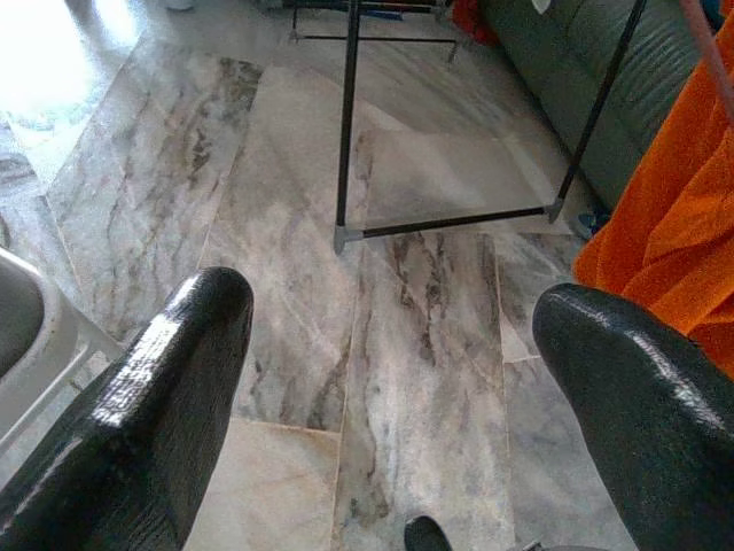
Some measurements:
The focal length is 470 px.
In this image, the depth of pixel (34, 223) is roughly 0.828 m.
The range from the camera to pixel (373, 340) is 0.858 m.
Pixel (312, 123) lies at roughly 1.087 m from the camera.
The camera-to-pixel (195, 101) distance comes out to 1.040 m.
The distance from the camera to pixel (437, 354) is 0.876 m.
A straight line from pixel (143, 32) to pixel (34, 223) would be 0.565 m long.
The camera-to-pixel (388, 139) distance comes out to 1.120 m.
